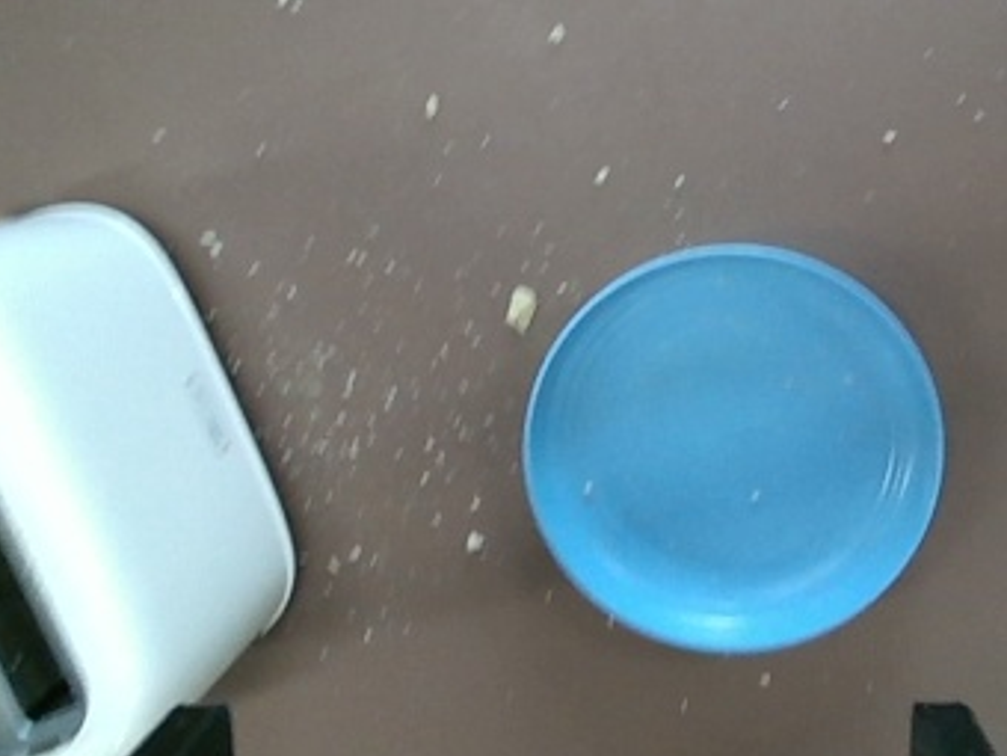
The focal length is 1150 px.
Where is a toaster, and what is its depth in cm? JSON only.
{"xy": [10, 383], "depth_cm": 41.4}
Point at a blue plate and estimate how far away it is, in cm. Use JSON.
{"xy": [735, 416], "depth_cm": 55.8}
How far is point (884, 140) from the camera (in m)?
0.54
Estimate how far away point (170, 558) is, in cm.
46.0
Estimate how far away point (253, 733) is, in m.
0.60
